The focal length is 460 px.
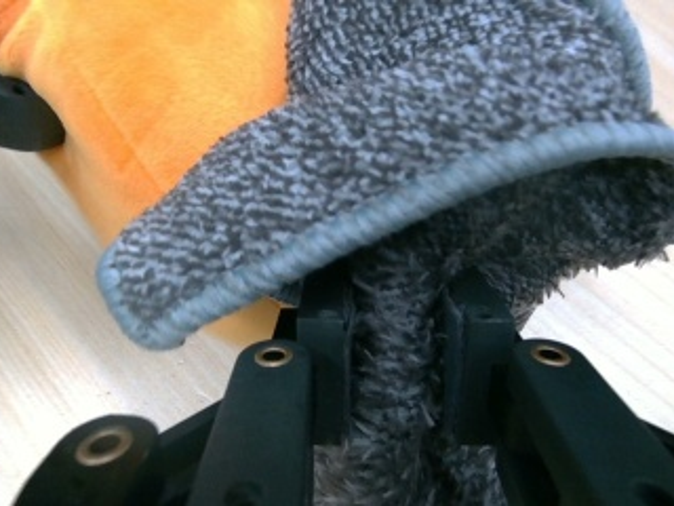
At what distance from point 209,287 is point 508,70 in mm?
58

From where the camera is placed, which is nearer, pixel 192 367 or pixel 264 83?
pixel 264 83

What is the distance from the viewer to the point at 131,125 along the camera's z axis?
0.108 metres

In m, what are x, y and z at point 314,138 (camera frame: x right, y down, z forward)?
(-0.003, -0.018, 0.073)

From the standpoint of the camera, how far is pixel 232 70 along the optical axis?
127 millimetres

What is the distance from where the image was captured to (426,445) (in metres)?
0.089

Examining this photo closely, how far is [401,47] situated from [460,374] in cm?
5.8

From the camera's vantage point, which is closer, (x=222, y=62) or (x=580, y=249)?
(x=580, y=249)

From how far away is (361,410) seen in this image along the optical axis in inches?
3.35

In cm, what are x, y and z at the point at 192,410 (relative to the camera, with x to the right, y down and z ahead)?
(-5.7, 6.2, 18.3)

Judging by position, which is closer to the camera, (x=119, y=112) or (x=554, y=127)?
(x=554, y=127)

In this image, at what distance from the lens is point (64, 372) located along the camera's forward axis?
0.189 meters

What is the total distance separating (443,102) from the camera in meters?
0.070

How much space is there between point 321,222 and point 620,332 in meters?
0.180

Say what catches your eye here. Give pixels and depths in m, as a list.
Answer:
- grey fuzzy cloth (449,138): 0.069 m

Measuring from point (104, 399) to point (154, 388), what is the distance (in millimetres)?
20

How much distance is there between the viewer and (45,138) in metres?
0.107

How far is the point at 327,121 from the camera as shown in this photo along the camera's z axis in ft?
0.240
